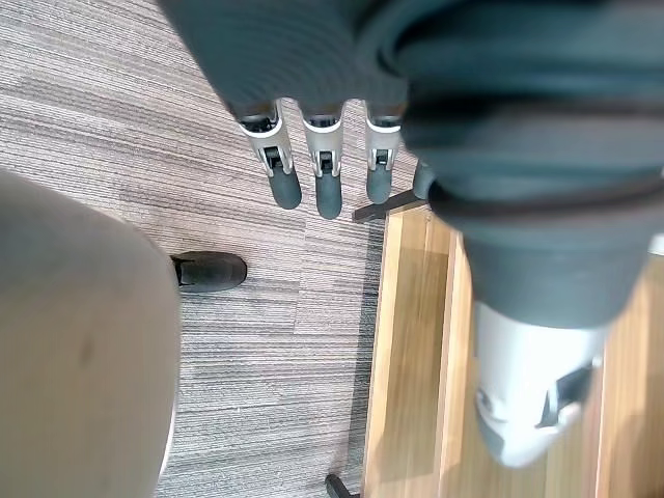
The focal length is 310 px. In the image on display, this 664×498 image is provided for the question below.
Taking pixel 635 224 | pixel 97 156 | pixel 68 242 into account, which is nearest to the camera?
pixel 635 224

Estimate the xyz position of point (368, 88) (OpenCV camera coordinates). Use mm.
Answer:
(6, -37, 70)

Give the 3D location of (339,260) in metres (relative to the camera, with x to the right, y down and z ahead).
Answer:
(-0.002, 0.007, 0.613)

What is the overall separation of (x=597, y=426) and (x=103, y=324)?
337 millimetres

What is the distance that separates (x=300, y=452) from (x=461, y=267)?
44.7 centimetres

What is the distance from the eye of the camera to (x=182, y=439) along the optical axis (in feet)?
1.614

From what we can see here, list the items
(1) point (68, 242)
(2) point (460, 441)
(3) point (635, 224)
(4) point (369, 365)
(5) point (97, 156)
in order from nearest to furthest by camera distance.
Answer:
(3) point (635, 224), (1) point (68, 242), (2) point (460, 441), (5) point (97, 156), (4) point (369, 365)

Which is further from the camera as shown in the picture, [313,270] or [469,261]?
[313,270]

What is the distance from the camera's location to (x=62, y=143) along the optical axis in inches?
17.25

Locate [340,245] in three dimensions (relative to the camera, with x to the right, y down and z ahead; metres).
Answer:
(0.000, -0.024, 0.614)

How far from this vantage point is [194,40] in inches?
2.56

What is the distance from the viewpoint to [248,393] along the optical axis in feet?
1.759

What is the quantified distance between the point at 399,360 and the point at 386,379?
0.129ft

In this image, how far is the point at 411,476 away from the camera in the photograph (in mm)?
552

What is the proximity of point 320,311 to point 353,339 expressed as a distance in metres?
0.093

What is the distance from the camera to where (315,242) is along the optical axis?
592mm

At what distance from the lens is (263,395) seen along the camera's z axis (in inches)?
21.51

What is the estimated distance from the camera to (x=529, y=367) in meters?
0.061

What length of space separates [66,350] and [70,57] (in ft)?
1.803

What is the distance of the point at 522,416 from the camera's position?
0.067 meters

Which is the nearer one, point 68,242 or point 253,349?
point 68,242

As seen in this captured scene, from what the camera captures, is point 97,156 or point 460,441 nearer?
point 460,441

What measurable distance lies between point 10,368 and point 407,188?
66.8cm
